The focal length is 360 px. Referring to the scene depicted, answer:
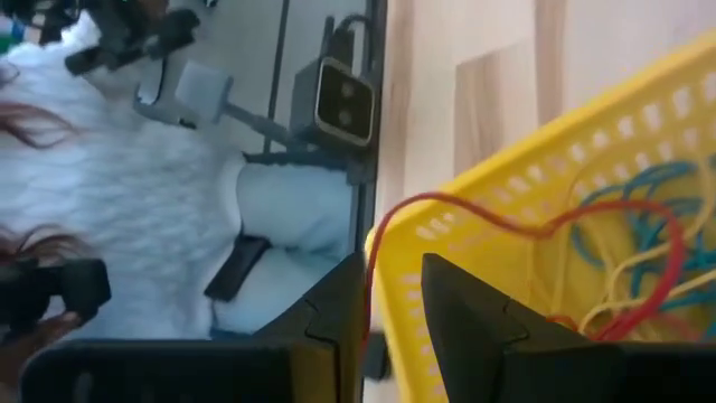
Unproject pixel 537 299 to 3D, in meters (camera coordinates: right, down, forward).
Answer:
(0.075, 0.040, 0.152)

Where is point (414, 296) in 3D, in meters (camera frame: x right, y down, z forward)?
(0.022, 0.037, 0.148)

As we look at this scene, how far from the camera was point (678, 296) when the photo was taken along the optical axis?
0.394 feet

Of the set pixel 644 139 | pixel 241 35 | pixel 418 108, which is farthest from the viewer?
pixel 241 35

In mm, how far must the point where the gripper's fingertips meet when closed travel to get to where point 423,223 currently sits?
40

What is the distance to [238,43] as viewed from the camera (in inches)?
95.85

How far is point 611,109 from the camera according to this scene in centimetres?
10.2

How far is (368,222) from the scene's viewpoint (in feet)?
0.750

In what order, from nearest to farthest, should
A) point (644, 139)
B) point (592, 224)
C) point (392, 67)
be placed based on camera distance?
point (644, 139) → point (592, 224) → point (392, 67)

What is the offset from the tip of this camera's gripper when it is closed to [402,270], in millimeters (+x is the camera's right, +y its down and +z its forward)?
(7, 9, 42)

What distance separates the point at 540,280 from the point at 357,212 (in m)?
0.119

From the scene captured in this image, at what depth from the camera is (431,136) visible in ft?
0.687

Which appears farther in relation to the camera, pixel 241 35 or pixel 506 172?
pixel 241 35

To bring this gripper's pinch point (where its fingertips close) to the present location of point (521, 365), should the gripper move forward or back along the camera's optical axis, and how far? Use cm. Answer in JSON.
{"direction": "back", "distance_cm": 5.5}

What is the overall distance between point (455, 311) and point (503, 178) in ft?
0.207

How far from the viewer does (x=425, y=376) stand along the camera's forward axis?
13.1 cm

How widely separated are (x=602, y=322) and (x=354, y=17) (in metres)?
0.236

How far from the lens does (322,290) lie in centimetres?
7.8

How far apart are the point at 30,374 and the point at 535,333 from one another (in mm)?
68

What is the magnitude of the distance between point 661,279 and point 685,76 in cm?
6.8

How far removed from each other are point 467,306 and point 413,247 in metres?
0.081

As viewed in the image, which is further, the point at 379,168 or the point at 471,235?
the point at 379,168

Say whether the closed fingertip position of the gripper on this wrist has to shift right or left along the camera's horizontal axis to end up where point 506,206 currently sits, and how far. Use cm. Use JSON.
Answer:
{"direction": "right", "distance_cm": 4.6}

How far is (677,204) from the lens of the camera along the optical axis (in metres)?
0.126

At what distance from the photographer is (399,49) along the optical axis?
0.239 meters

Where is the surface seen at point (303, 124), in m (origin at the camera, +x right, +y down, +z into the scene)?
(-0.032, -0.045, 0.206)

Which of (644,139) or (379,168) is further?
(379,168)
